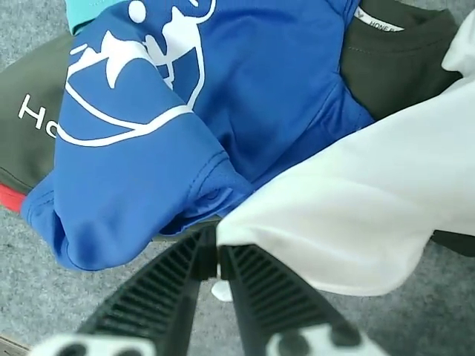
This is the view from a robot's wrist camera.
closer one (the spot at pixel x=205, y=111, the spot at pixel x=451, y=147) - the spot at pixel x=451, y=147
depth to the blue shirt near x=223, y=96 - 21 centimetres
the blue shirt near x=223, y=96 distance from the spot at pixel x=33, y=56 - 14 centimetres
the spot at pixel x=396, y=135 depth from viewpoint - 15 centimetres
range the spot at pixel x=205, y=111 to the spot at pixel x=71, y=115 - 7 centimetres
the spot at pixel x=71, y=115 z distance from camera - 17 centimetres
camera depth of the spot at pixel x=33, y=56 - 23 centimetres
